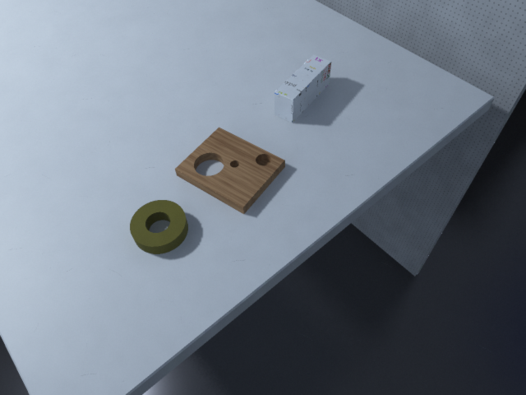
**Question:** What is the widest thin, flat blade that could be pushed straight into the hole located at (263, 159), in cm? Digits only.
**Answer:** 2.2

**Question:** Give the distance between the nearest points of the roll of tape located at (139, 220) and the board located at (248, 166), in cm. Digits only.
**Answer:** 4.5

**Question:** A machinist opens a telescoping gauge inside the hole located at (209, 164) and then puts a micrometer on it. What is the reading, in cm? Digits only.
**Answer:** 4.3

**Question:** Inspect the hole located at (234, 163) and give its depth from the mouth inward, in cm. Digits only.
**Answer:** 1.2

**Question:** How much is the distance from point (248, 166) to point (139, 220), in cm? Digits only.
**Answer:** 16.6

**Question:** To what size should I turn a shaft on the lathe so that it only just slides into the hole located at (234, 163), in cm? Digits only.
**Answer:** 1.3

